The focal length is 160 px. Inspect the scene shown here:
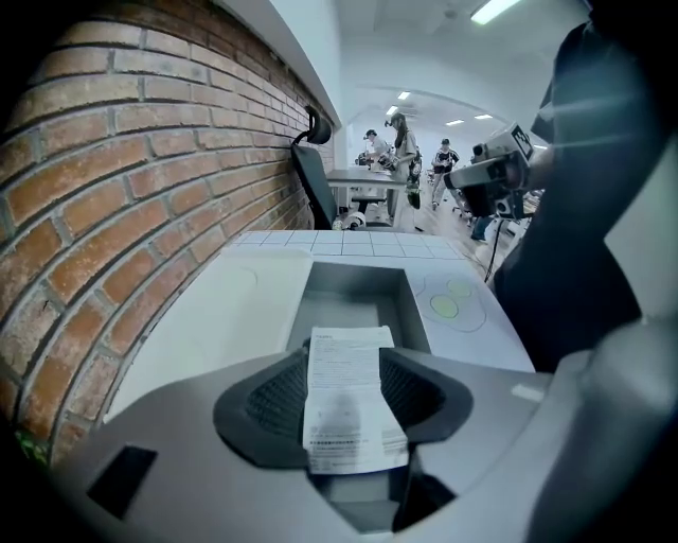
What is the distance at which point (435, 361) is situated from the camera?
2.57 inches

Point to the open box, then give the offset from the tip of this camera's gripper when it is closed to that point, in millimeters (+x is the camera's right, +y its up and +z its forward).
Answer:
(360, 279), offset (19, 41, 115)

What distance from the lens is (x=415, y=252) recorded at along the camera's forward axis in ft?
1.13

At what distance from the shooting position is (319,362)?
0.468 feet

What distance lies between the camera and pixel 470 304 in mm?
224

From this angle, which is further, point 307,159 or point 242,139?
point 307,159

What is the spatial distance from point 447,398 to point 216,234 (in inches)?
19.11

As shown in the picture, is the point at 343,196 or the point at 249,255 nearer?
the point at 249,255

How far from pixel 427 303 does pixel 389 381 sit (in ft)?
0.60

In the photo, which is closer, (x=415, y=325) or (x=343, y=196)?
(x=415, y=325)

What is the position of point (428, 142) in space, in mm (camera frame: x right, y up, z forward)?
(2171, 3227, 3079)

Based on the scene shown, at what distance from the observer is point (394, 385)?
75mm

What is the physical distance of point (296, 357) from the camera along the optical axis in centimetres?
8.5

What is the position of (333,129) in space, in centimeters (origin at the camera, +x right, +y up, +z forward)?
(-13.2, 213.5, 195.2)

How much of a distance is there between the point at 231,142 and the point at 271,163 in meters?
0.25

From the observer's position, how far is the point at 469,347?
0.557 feet

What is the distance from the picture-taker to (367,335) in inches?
6.52

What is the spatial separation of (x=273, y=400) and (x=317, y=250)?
310 mm
